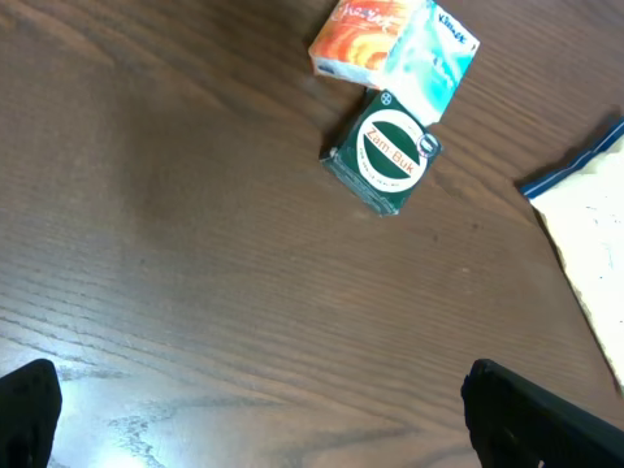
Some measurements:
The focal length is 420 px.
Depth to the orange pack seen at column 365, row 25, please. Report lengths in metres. Depth: 0.262 metres.
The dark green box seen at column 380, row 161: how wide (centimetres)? Around 6.1 centimetres, I'd say.
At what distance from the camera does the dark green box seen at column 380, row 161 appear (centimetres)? It's roughly 28.5 centimetres from the lens.
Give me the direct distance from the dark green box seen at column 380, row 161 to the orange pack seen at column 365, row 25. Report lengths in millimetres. The distance is about 86 millimetres.
